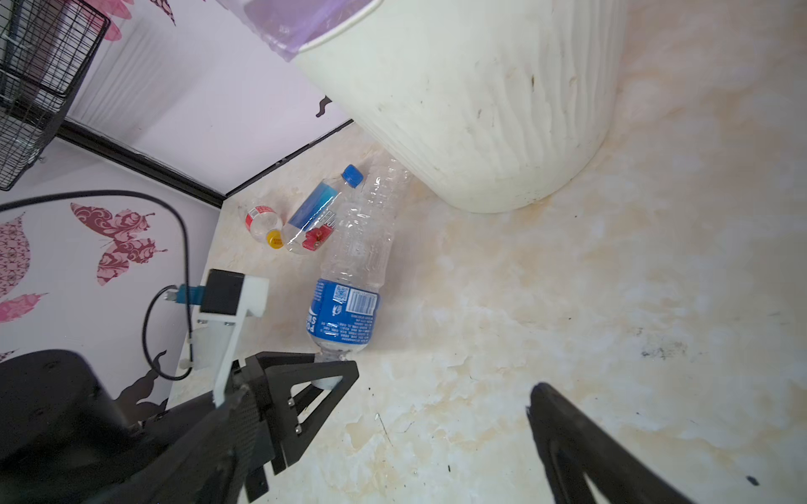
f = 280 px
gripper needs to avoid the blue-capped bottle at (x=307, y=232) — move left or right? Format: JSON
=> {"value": "right"}
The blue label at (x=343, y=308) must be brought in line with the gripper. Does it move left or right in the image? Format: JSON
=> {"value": "right"}
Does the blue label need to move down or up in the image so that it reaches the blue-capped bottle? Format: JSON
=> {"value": "up"}
